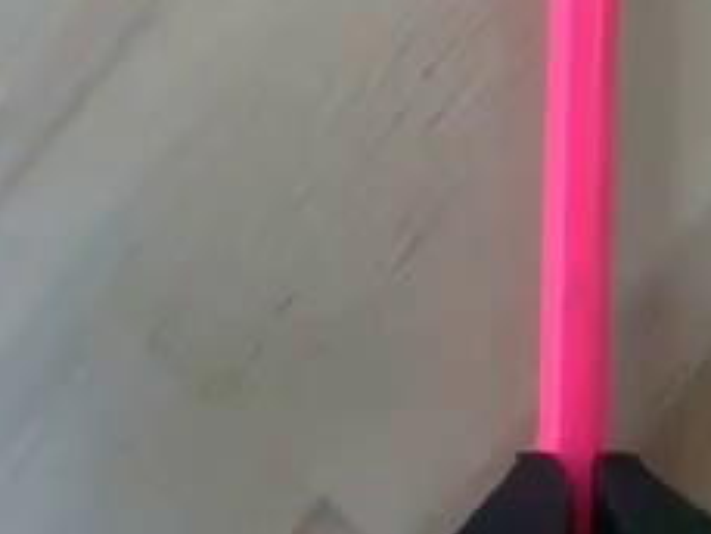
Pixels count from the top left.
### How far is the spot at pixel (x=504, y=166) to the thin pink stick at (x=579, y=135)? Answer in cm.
0.9 centimetres.

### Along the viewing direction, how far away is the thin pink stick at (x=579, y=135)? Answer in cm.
11.5 centimetres.

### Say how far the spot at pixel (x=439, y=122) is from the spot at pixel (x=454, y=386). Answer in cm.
3.1 centimetres.

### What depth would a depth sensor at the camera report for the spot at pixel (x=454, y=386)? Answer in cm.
11.8 centimetres.

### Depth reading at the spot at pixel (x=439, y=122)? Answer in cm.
11.9 centimetres.

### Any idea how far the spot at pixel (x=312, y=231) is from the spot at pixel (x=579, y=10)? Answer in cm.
4.0 centimetres.

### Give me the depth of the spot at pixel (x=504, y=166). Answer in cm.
11.8 centimetres.

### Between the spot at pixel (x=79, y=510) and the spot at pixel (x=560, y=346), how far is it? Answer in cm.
6.0 centimetres.

